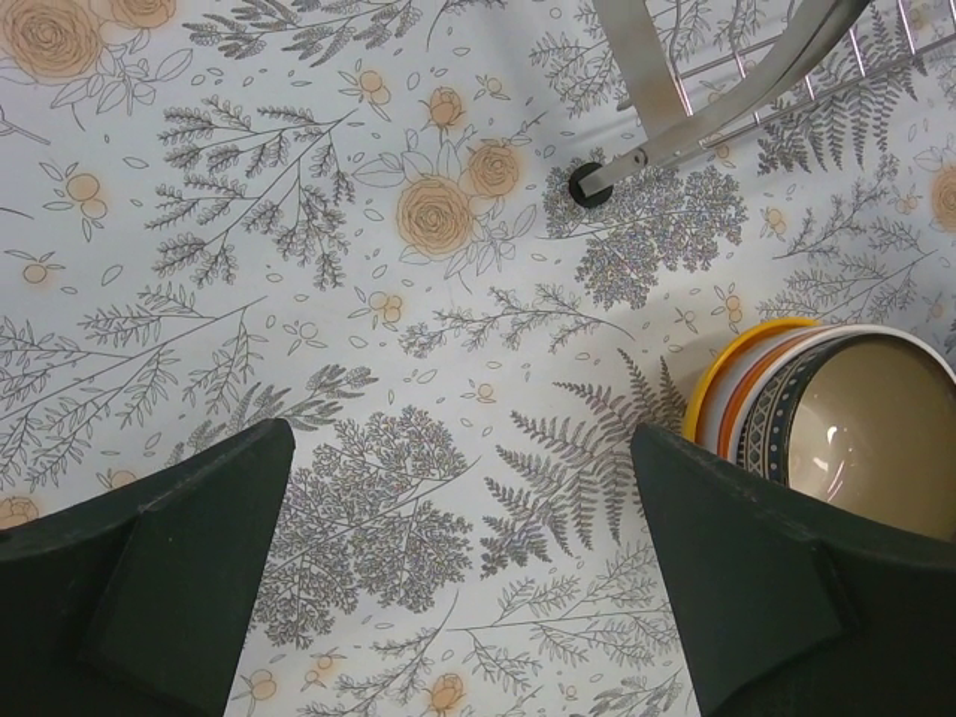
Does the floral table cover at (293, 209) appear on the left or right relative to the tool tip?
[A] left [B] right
A
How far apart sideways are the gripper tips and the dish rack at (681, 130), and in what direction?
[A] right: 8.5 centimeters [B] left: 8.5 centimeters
A
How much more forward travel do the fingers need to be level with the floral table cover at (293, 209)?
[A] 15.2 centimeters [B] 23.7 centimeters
A
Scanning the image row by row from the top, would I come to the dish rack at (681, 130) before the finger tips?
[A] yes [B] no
A
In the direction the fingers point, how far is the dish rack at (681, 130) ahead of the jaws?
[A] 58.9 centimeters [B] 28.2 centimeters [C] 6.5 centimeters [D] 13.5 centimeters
D
